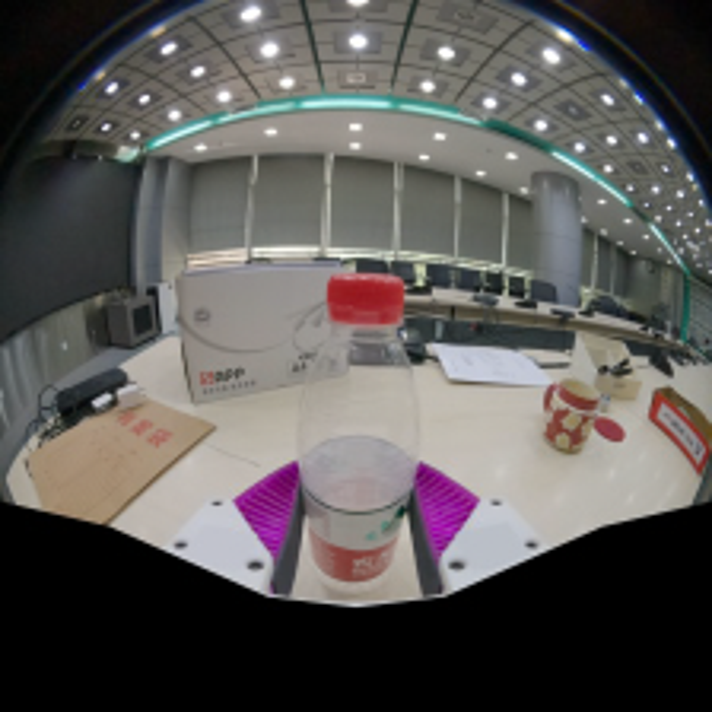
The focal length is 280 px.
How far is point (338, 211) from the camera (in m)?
4.545
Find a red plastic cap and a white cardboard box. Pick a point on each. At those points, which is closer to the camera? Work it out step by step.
Red plastic cap: at (367, 303), depth: about 10.0 cm
White cardboard box: at (255, 338), depth: about 44.3 cm
Comparison: 10.0 < 44.3
Answer: red plastic cap
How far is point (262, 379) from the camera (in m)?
0.472
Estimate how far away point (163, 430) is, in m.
0.329
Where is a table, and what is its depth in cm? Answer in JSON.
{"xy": [510, 430], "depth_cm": 38.1}
